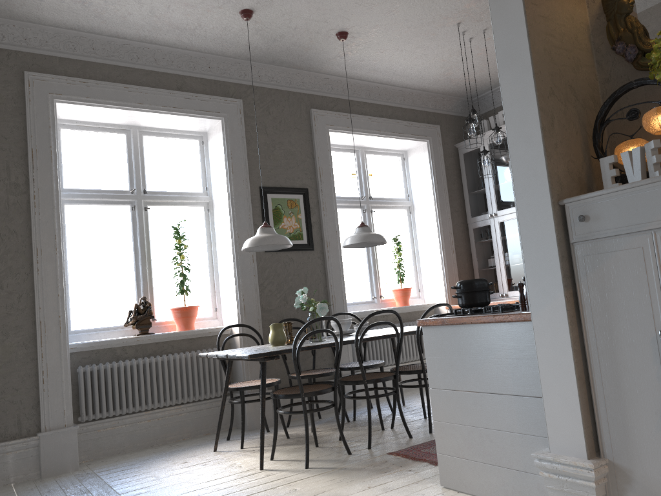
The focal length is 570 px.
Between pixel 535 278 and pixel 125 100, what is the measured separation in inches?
149

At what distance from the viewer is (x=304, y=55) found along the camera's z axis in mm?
5292

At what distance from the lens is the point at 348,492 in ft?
9.77

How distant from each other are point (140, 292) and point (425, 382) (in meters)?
2.57

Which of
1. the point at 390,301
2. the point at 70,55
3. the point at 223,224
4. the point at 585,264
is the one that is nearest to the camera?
the point at 585,264

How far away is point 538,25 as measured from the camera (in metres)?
2.38

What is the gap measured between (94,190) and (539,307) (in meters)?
3.98

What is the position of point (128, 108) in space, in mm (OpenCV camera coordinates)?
(-1877, -1158, 4739)

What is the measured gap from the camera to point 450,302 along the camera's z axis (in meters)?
6.46

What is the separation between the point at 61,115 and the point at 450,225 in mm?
4108

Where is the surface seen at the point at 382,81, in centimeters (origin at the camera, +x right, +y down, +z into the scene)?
(29, -177, 610)

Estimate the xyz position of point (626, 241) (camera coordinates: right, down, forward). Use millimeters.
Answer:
(982, -22, 2070)

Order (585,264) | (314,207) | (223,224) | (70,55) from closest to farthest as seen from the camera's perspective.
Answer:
(585,264)
(70,55)
(223,224)
(314,207)

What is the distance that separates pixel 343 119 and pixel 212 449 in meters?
3.44

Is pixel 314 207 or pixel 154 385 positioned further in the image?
pixel 314 207

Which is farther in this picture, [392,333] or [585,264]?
[392,333]

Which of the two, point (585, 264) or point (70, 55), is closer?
point (585, 264)

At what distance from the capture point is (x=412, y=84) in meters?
6.28

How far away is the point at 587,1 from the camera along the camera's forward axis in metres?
2.62

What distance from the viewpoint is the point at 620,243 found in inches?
82.2

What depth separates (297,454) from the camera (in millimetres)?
3887

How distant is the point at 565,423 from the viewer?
2.25 meters

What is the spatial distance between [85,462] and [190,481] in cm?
134
